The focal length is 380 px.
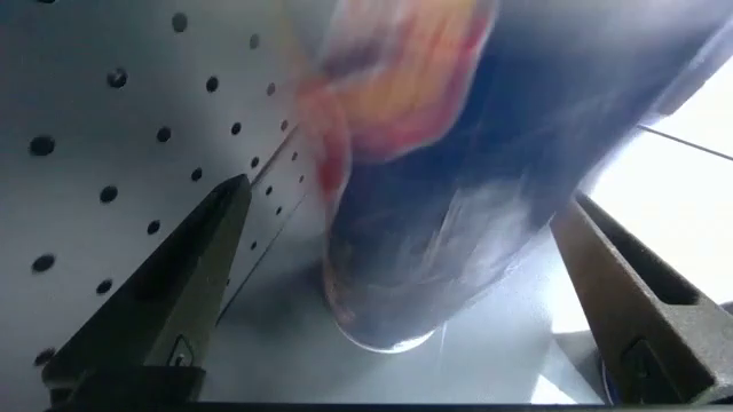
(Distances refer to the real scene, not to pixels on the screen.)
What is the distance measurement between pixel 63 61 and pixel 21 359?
0.272 ft

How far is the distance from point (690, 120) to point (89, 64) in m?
0.363

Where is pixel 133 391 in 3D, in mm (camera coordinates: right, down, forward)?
(-38, 30, 60)

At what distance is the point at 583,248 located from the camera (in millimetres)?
99

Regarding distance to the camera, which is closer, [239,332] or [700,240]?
[239,332]

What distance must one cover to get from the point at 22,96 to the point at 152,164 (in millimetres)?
40

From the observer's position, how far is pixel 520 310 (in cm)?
20.4

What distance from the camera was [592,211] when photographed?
0.100 metres

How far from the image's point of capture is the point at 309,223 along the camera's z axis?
8.75 inches

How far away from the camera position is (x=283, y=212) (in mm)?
215

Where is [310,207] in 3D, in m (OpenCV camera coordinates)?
(-0.034, -0.002, 0.228)

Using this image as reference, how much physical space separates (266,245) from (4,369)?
0.390ft

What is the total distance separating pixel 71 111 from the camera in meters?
0.092

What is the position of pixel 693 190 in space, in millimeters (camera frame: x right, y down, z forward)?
(217, -13, 245)

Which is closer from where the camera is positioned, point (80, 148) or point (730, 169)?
point (80, 148)

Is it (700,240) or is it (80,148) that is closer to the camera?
(80,148)

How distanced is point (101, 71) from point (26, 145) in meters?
0.025

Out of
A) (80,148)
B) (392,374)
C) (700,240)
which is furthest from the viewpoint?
(700,240)

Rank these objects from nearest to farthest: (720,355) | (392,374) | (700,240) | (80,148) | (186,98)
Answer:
(720,355) < (80,148) < (186,98) < (392,374) < (700,240)

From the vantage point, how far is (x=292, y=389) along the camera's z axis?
0.594 ft

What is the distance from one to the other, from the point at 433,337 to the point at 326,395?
0.061 m

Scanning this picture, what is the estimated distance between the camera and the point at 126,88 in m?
0.102

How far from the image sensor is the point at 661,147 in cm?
26.1
